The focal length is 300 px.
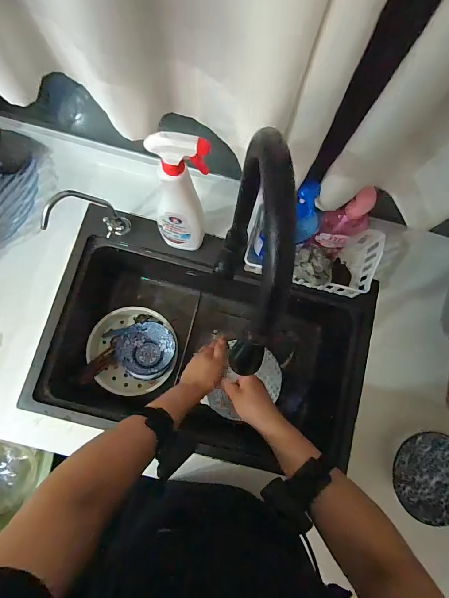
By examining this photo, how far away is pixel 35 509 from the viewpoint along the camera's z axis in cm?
30.0

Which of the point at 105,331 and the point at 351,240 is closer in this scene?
the point at 351,240

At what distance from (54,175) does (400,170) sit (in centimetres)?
69.7

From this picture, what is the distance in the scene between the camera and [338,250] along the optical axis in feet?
2.080

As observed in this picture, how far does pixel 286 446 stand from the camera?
42.1cm

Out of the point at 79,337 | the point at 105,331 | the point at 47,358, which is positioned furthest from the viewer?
the point at 105,331

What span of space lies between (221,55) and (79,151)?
1.514ft

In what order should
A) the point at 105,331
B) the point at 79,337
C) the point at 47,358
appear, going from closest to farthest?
the point at 47,358
the point at 79,337
the point at 105,331

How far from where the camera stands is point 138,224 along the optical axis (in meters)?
0.741

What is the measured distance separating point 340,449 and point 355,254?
426 millimetres

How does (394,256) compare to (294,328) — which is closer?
(394,256)

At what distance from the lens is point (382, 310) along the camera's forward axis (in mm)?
706

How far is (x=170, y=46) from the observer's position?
37.3 cm

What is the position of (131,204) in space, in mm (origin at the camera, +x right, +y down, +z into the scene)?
(-224, -225, 740)

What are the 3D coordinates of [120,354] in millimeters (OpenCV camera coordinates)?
(-237, 129, 674)

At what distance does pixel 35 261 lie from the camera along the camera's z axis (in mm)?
658

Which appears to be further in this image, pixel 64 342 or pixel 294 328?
pixel 294 328

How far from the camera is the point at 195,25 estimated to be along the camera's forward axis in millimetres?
334

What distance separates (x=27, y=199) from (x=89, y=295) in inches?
9.66

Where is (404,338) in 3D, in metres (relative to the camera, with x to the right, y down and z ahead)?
(0.419, 0.095, 0.691)

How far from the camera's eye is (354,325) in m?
0.682

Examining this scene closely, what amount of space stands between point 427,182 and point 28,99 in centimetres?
58.8

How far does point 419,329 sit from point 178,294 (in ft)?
1.968
